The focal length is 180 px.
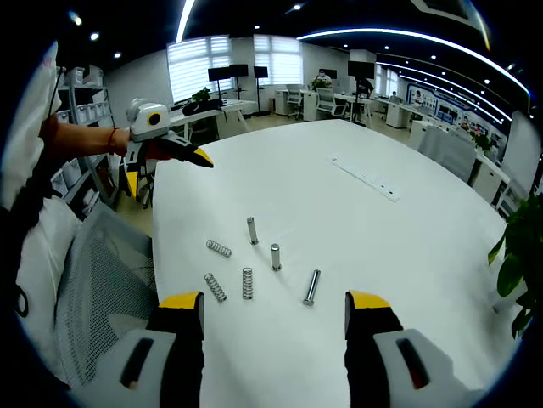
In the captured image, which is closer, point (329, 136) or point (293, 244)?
point (293, 244)

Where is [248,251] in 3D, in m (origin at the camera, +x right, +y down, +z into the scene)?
(-0.049, 0.075, 0.321)

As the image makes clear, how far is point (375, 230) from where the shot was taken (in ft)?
1.11

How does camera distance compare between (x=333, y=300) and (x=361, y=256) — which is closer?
(x=333, y=300)

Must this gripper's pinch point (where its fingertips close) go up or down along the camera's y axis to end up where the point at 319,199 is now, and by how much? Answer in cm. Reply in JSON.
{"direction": "up", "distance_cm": 8.9}

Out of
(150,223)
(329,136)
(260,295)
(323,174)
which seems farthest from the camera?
(150,223)

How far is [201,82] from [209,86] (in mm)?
257

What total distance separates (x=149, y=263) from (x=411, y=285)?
53.3 centimetres

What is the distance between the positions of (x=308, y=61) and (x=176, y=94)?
3.96 metres

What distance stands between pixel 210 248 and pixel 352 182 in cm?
41.2

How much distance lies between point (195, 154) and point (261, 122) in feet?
13.39

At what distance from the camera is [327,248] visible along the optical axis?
31.6cm

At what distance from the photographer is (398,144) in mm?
787

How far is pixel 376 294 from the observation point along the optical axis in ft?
0.77

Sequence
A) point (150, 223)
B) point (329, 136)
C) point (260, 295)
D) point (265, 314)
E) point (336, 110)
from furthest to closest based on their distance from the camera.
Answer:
1. point (336, 110)
2. point (150, 223)
3. point (329, 136)
4. point (260, 295)
5. point (265, 314)

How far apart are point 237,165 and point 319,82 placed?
13.052 feet

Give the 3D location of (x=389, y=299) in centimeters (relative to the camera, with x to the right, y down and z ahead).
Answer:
(18.8, 14.7, 22.3)

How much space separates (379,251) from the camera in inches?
11.77

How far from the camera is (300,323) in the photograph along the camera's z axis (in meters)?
0.22

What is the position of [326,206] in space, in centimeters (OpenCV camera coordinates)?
(12.0, -1.0, 40.6)

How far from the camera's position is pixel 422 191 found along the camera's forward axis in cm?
44.0

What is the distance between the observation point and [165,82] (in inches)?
109.20

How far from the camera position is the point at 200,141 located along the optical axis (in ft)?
9.92

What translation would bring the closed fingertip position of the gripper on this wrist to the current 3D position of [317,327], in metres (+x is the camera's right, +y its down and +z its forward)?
(0.057, 0.105, 0.084)

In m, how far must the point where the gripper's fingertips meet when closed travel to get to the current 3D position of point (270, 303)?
0.14

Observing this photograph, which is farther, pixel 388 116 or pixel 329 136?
pixel 388 116

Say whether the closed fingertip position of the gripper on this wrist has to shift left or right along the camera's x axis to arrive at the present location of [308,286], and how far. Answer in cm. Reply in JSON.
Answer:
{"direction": "right", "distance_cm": 4.9}
